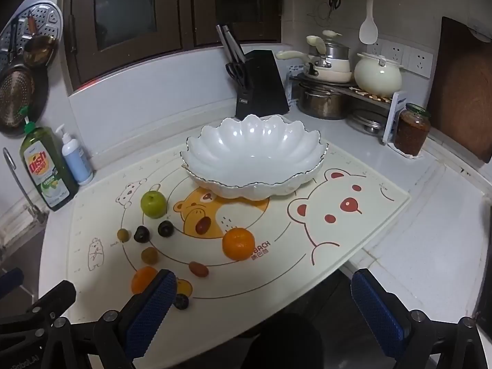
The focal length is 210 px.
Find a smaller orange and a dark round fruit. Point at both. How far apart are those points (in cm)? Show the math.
Smaller orange: pixel (238, 242), depth ≈ 28.0 cm
Dark round fruit: pixel (141, 236), depth ≈ 30.1 cm
Gap in the image plane ≈ 16.5 cm
Depth gap = 30.1 − 28.0 = 2.1 cm
Distance = √(gap in the image plane² + depth gap²) = √(16.5² + 2.1²) = 16.6 cm
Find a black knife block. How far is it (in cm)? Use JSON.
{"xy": [263, 98], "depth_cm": 59.4}
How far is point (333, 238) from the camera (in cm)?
31.8
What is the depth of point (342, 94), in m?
0.601
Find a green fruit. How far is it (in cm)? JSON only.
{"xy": [152, 202], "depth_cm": 32.7}
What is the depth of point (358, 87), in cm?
56.6
